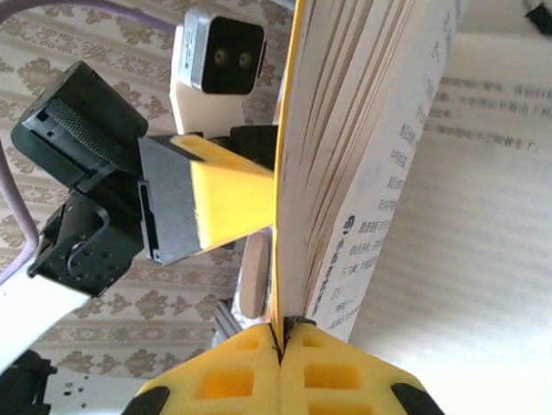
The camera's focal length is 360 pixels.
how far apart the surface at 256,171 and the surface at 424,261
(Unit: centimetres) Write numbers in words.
twenty-two centimetres
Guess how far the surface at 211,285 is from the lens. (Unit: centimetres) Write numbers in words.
eighty-five centimetres
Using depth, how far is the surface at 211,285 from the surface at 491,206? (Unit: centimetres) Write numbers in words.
sixty-nine centimetres
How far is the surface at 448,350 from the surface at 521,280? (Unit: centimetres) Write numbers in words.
eight centimetres
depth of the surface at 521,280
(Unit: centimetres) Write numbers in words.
twenty-three centimetres
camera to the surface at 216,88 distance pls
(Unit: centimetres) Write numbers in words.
twenty-one centimetres
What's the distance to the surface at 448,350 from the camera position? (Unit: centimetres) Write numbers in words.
twenty-seven centimetres
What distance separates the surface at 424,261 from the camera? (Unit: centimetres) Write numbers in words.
thirty centimetres
